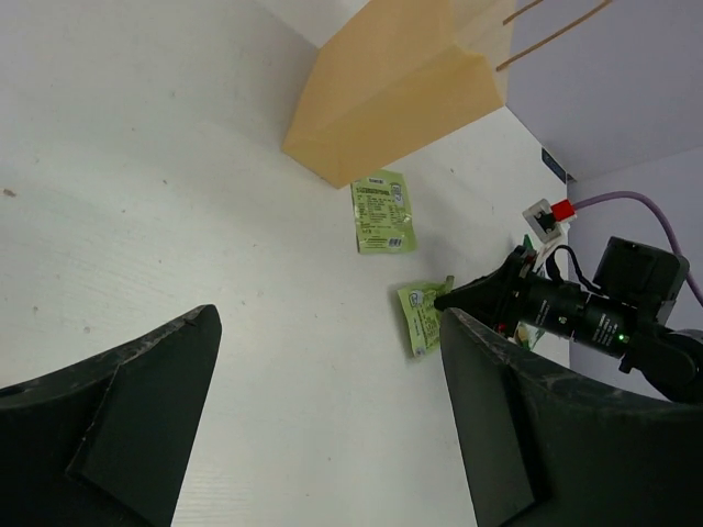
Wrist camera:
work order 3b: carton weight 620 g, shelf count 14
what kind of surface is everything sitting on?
it's a white tabletop with a few small specks and marks on it.

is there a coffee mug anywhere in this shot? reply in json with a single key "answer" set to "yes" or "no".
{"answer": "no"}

Which is nearest the camera out of the tan paper bag at [395, 93] and point [250, 112]?
The tan paper bag at [395, 93]

How far apart, point to point, are point [489, 344] and the tan paper bag at [395, 93]?
Approximately 285 millimeters

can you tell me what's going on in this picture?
a black robot arm is reaching toward one of two green packets near a tan paper object, seen from between a pair of dark gripper fingers.

From this vantage point, how far off is point [489, 344]?
Approximately 104 millimeters

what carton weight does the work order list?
the work order lists a carton weight of 620 g.

